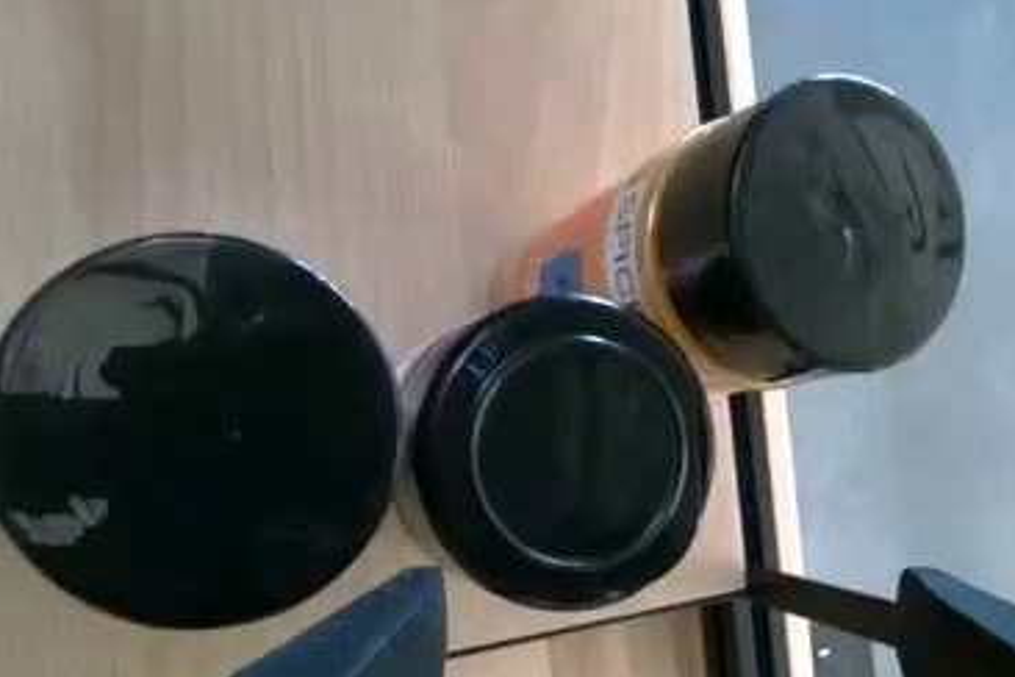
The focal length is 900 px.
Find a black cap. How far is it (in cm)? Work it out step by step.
Location: (189, 423)
Edges: (188, 234), (188, 625)
Size in the image = 625 - 234 = 391 px
Physical size ~ 4.4 cm
Distance from the camera = focal length * physical size / size in the image = 900 * 4.4 / 391 = 10.1 cm
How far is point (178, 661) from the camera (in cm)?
20.5
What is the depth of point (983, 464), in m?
1.424
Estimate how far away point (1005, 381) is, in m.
1.440
